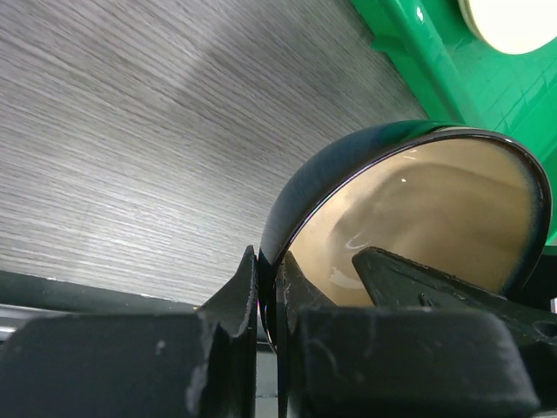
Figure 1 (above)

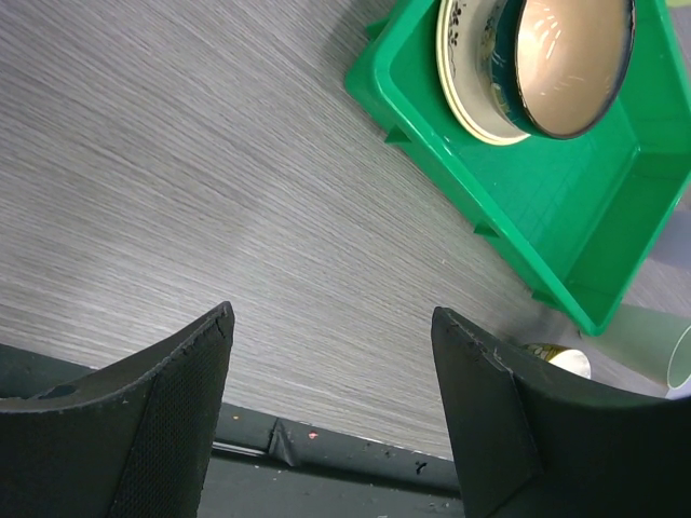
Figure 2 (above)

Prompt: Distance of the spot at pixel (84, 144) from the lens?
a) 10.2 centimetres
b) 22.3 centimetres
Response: b

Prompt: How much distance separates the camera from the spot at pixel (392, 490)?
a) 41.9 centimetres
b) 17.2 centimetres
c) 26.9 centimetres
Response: a

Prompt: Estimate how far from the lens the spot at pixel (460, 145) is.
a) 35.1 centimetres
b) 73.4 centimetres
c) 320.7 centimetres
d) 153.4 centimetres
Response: a

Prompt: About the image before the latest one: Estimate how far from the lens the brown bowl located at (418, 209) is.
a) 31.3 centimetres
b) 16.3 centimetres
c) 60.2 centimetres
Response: b

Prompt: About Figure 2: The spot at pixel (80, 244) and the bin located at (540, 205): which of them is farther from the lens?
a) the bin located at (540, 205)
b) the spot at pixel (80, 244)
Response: a

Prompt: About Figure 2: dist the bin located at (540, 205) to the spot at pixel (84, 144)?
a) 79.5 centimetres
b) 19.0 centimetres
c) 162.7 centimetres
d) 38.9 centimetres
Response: d

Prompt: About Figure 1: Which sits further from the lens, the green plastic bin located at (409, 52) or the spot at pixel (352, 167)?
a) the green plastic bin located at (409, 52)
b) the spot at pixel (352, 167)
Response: a

